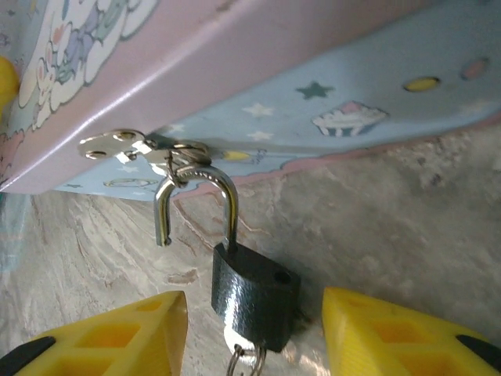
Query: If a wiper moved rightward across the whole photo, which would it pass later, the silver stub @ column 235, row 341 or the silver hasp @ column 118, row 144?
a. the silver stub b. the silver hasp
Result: a
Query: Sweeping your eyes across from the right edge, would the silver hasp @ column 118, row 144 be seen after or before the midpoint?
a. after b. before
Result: a
